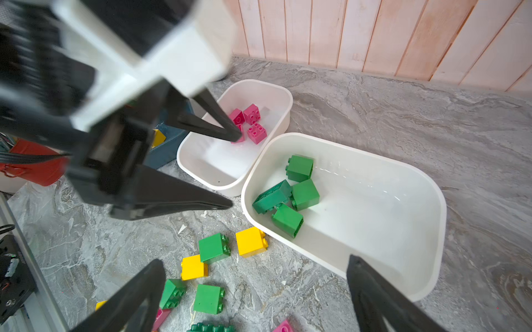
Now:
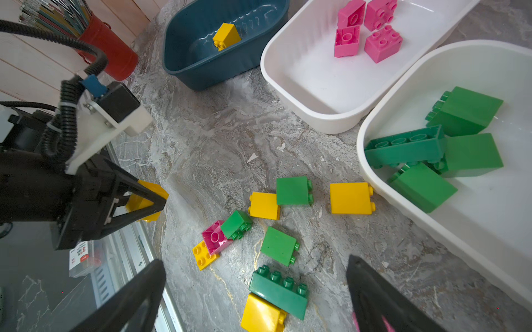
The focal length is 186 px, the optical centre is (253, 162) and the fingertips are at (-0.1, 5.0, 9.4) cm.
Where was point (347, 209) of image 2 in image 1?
[249, 248]
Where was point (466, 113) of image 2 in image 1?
[299, 169]
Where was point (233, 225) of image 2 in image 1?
[167, 294]
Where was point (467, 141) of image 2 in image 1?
[302, 185]
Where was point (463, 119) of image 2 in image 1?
[298, 173]
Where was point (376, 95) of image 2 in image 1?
[251, 165]
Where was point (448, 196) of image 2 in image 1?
[301, 221]
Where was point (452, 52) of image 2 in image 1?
[287, 136]
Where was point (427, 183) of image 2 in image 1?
[289, 216]
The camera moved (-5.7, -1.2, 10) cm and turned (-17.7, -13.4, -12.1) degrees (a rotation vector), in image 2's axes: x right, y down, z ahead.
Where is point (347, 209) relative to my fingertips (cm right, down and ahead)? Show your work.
In image 1: (249, 248)
Lens distortion: small
With the camera's turn undone = (249, 248) rotated by (17.7, 13.4, 12.1) degrees = (281, 188)
Parallax in x = 281 − 347 = -66 px
Pixels from centre = 281 − 253 = 28 px
Depth = (focal length × move right − pixels from centre × move ahead) ÷ parallax = (186 × (-5.7) − 28 × 10) ÷ (-66) = (-1060.2 − 280) ÷ (-66) = -1340.2 ÷ (-66) = 20.3 cm
Right of the camera ≈ 10.3 cm
Down from the camera ≈ 4.8 cm
Offset = (right, down, depth) − fingertips = (10.3, 4.8, 20.3) − (-0.1, 5.0, 9.4) = (10.4, -0.2, 10.9) cm
Between the fingers? no
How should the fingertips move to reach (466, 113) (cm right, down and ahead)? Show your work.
In image 1: (299, 169)
Lens distortion: small
With the camera's turn undone = (299, 169) rotated by (17.7, 13.4, 12.1) degrees = (355, 124)
Parallax in x = 355 − 466 = -111 px
Pixels from centre = 355 − 253 = 102 px
Depth = (focal length × move right − pixels from centre × move ahead) ÷ parallax = (186 × (-5.7) − 102 × 10) ÷ (-111) = (-1060.2 − 1020) ÷ (-111) = -2080.2 ÷ (-111) = 18.7 cm
Right of the camera ≈ 21.6 cm
Down from the camera ≈ -4.7 cm
Offset = (right, down, depth) − fingertips = (21.6, -4.7, 18.7) − (-0.1, 5.0, 9.4) = (21.7, -9.7, 9.3) cm
Between the fingers? no
